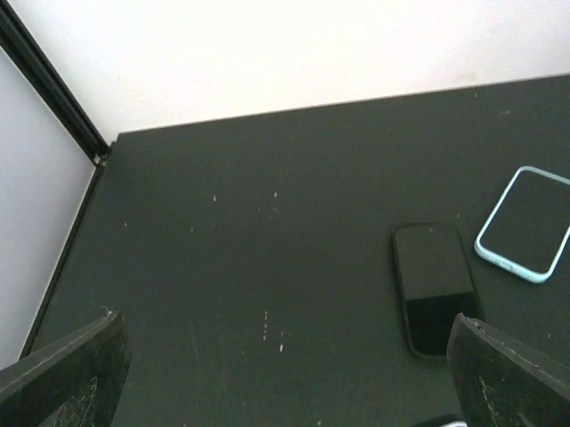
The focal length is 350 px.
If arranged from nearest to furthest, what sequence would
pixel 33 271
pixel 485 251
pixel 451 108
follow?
pixel 485 251, pixel 33 271, pixel 451 108

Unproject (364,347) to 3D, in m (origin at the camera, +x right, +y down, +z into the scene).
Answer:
(0.078, 0.129, 0.343)

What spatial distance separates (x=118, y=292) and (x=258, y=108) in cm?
35.7

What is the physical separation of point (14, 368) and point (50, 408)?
0.010 meters

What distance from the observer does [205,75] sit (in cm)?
53.8

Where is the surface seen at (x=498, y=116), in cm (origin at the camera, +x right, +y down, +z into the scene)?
(31.6, -14.7, 51.6)

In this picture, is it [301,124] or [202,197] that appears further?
[301,124]

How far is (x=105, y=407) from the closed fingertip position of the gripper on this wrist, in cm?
4.7

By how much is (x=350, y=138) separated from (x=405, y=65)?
5.76 inches

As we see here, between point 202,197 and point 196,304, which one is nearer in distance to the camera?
point 196,304

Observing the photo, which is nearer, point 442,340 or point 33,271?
point 442,340

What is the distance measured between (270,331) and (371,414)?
0.400 feet

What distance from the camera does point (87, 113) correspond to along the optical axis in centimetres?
58.1

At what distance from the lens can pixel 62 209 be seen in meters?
0.531

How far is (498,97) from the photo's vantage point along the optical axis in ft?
1.780

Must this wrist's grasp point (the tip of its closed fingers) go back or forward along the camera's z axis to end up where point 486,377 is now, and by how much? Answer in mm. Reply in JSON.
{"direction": "back", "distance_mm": 20}

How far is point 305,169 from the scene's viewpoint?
0.500 meters

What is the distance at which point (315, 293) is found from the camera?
38.5 centimetres

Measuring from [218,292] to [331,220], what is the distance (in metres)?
0.162

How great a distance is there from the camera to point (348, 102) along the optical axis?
58.1cm

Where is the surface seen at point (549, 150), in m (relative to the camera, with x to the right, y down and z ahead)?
(0.354, -0.087, 0.464)

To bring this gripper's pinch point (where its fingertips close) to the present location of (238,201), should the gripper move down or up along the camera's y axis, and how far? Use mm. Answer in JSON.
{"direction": "up", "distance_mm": 53}

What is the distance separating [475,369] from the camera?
0.079m

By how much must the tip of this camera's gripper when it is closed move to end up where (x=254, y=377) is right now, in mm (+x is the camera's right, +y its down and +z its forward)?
(-31, 124, 244)

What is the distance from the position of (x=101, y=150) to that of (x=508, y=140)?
0.650m

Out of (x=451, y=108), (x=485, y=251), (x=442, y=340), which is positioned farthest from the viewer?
(x=451, y=108)

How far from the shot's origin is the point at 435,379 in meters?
0.318
